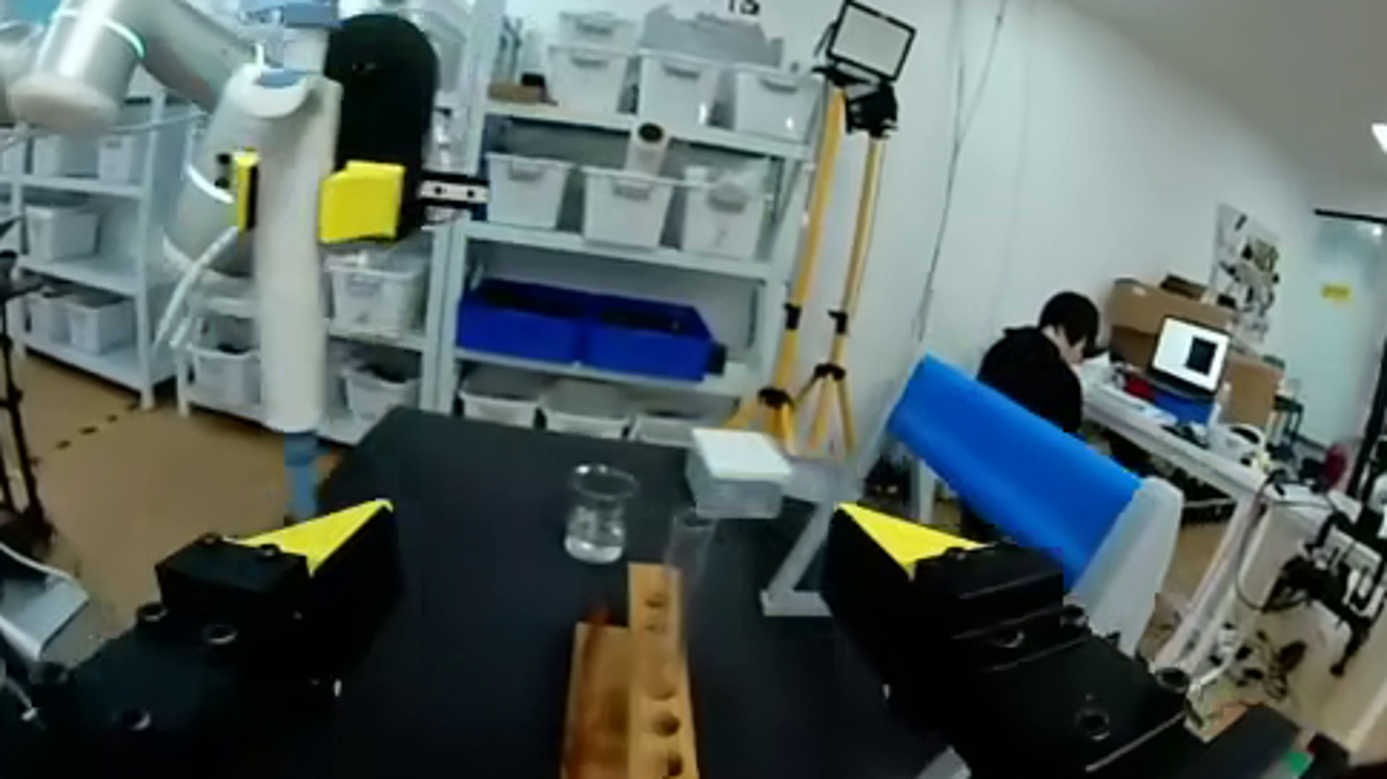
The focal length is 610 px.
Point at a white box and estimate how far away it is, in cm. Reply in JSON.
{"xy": [626, 204], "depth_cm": 187.5}
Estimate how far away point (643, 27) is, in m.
2.337
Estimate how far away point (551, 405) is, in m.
2.171
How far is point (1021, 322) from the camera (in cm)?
256.8
